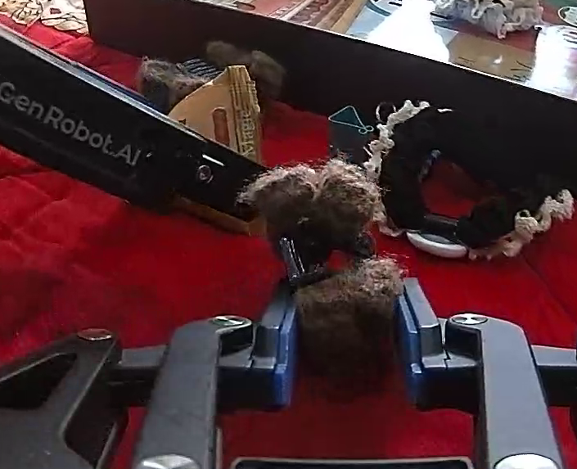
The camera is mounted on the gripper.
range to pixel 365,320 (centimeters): 12.9
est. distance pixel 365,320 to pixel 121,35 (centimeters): 25.0
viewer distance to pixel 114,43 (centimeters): 32.1
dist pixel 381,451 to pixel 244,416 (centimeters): 3.7
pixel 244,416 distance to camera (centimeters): 16.1
